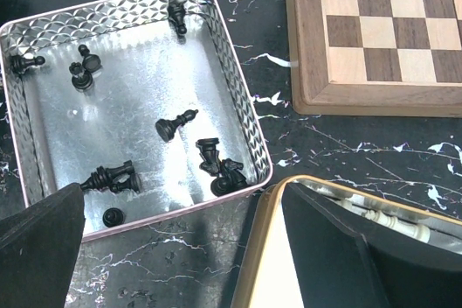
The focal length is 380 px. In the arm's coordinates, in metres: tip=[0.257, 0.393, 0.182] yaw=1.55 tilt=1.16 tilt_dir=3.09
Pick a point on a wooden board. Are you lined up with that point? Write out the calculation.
Wooden board: at (424, 32)
Spot straight below the gripper: (172, 218)
Error right in the picture: about 0.219 m
Error up in the picture: about 0.157 m
Picture right, in the arm's axes = (cos(yaw), sin(yaw)) = (cos(1.55), sin(1.55)) = (0.021, 1.000)
Picture up, in the arm's axes = (-sin(yaw), cos(yaw)) = (-1.000, 0.021)
Move = error right * picture right + error up * picture up = 0.219 * (0.021, 1.000) + 0.157 * (-1.000, 0.021) = (-0.152, 0.222) m
Goal = tip + move = (0.257, 0.393) + (-0.152, 0.222) = (0.105, 0.615) m
Length of the move = sqrt((-0.152)^2 + 0.222^2) = 0.269 m
Lined up (within 0.02 m)? 0.269 >= 0.02, so no
